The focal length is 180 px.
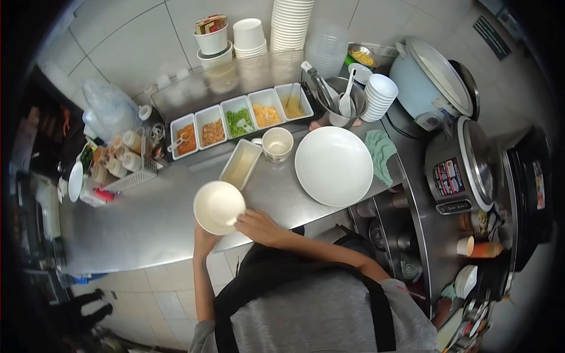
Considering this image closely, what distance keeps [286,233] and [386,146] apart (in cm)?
48.3

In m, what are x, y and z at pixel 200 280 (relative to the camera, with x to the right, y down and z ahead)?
(-0.222, 0.256, 0.366)

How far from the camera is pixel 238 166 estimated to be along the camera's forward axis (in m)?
0.55

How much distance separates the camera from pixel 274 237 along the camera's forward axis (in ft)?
1.25

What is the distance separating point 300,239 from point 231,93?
545mm

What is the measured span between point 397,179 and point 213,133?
66.2 centimetres

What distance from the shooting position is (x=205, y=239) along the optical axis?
40.8 cm

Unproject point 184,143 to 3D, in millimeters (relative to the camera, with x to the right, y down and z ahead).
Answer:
(-329, -113, 495)

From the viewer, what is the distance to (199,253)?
1.292 ft

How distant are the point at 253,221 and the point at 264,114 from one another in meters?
0.34

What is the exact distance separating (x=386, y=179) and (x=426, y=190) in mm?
219

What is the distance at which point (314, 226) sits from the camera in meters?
1.36

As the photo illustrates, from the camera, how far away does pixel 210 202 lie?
45.7 cm

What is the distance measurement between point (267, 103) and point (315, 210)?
0.39 metres

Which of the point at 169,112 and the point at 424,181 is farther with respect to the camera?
the point at 424,181

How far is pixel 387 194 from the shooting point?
958 mm

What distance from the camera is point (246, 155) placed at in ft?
1.82

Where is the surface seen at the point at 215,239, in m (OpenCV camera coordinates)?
(-0.190, 0.155, 0.428)

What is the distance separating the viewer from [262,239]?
1.268 feet
